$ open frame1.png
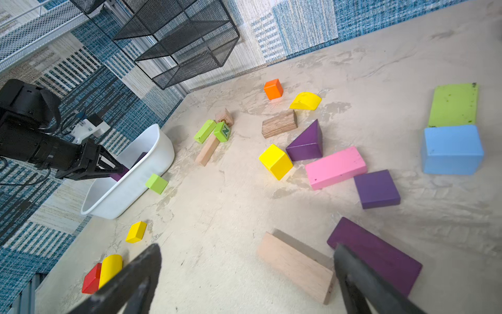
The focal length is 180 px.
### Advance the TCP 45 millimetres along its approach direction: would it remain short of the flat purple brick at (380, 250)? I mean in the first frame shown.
no

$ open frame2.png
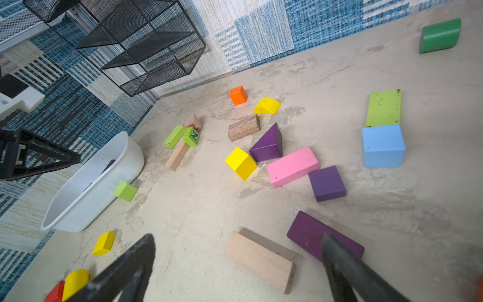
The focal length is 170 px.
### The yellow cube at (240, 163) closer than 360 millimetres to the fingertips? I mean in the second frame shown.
yes

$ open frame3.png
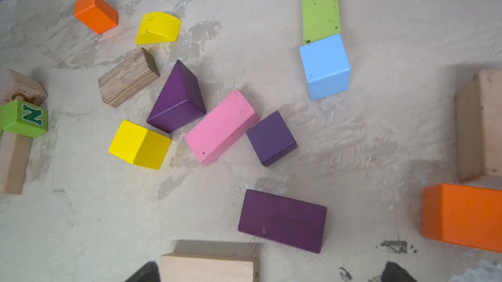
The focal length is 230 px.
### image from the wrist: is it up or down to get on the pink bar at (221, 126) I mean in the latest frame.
up

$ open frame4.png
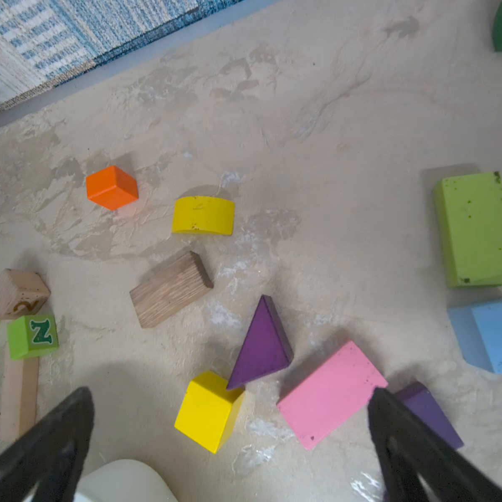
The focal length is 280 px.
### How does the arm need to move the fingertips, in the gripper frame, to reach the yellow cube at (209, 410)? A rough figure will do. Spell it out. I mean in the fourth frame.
left fifteen millimetres, down seventy-two millimetres, forward fifty-one millimetres

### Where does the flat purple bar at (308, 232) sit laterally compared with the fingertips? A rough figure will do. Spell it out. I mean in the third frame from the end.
right sixty-seven millimetres

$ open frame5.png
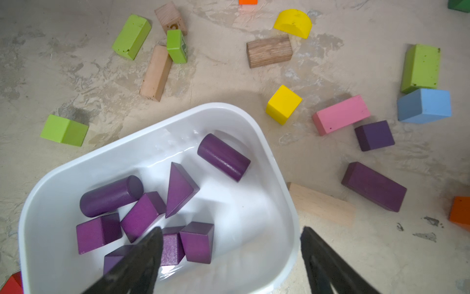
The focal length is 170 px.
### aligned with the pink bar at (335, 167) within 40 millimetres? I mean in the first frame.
no

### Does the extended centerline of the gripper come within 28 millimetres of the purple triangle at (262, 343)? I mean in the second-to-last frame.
no

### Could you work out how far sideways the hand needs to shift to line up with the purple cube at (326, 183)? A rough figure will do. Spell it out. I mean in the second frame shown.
right ninety-four millimetres

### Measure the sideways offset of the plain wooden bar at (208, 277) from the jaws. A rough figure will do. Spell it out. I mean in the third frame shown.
left forty-six millimetres

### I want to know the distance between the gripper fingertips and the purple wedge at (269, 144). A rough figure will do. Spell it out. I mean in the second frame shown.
one hundred fifty-seven millimetres

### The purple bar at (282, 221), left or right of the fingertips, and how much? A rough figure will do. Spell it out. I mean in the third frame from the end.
right seven millimetres

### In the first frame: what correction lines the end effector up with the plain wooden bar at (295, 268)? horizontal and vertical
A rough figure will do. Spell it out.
right forty-four millimetres, down seventy-five millimetres

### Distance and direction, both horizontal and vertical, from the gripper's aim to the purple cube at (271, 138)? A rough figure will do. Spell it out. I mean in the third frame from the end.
left two millimetres, up eighteen millimetres

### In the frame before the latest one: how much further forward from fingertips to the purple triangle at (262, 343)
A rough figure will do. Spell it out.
sixty-seven millimetres

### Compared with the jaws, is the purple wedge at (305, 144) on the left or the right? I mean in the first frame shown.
right

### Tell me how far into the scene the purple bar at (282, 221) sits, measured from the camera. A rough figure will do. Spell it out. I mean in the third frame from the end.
one hundred sixty millimetres

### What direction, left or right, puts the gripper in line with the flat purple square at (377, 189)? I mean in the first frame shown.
right

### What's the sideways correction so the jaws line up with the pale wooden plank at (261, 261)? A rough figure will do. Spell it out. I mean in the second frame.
right twenty-two millimetres

